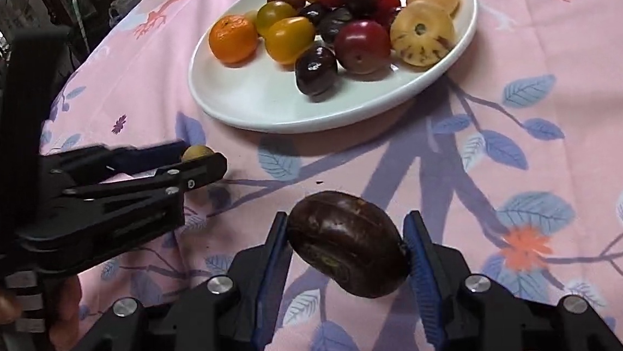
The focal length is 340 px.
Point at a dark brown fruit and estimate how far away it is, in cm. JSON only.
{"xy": [347, 250], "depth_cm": 9.7}
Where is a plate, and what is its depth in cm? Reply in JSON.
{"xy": [257, 107], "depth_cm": 25.4}
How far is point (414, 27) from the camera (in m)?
0.216
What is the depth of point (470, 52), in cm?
24.2
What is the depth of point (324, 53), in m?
0.232
